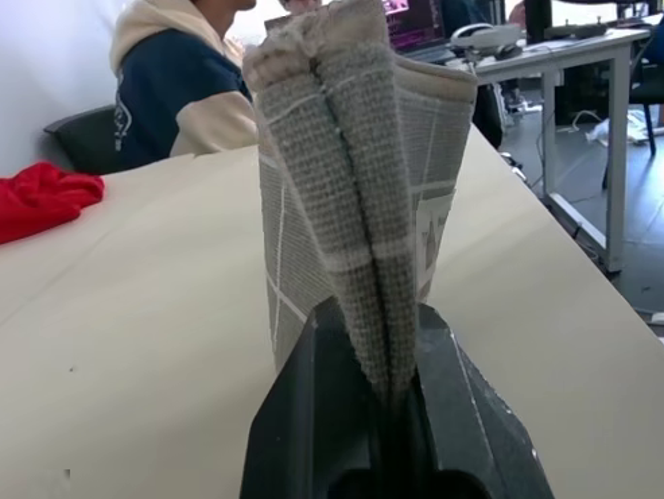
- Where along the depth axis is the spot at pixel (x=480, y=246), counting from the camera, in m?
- About 0.351 m
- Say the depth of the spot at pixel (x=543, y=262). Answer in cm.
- About 31.4 cm
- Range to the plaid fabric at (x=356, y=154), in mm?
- About 65 mm
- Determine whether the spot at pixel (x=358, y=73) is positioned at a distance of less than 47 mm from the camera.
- No
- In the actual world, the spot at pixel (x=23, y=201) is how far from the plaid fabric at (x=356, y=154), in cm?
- About 68.9 cm
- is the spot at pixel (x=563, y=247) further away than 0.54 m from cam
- No
